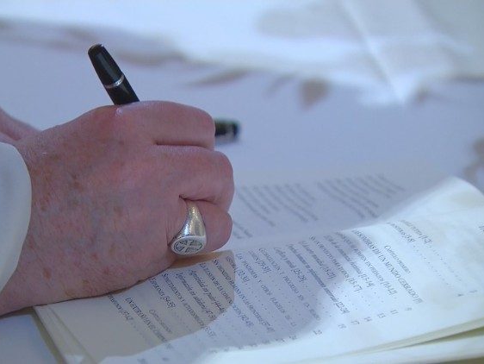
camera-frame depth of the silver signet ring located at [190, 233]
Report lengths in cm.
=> 54.9 centimetres.
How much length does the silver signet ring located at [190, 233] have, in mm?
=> 24 millimetres.
